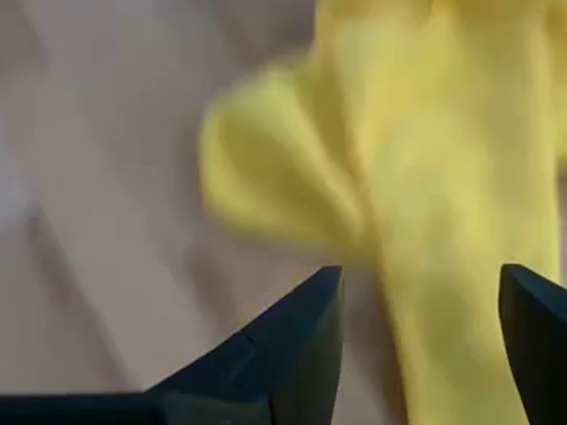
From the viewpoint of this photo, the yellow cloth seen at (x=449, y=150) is 24.0 cm away.
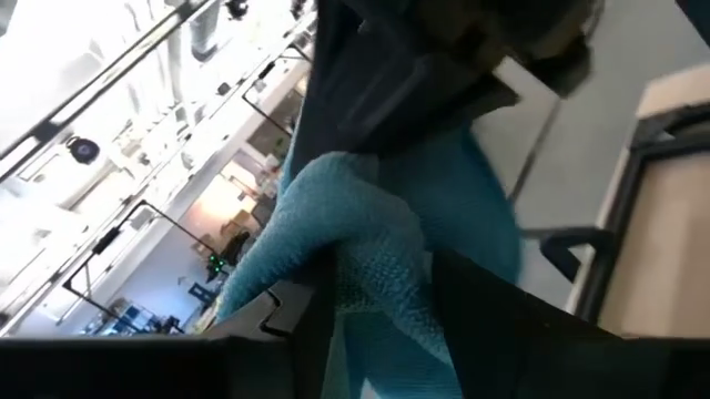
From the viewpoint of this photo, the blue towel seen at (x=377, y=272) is 9.5 cm away.
